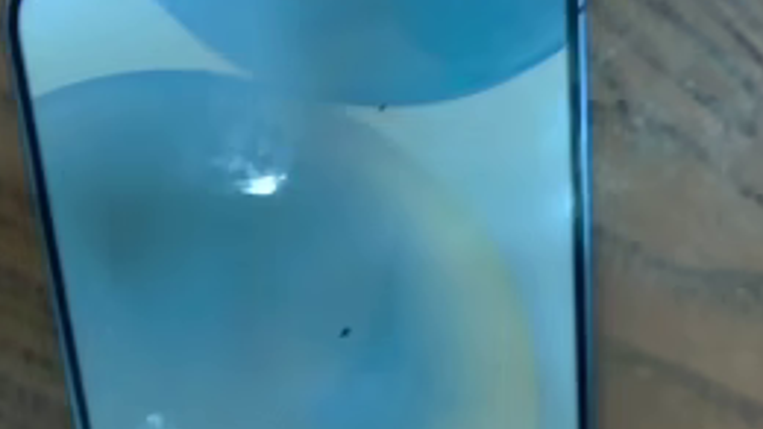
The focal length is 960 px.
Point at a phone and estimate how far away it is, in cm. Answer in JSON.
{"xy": [306, 95], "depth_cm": 12.7}
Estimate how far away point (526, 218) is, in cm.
13.2
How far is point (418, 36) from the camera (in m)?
0.125
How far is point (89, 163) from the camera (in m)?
0.129
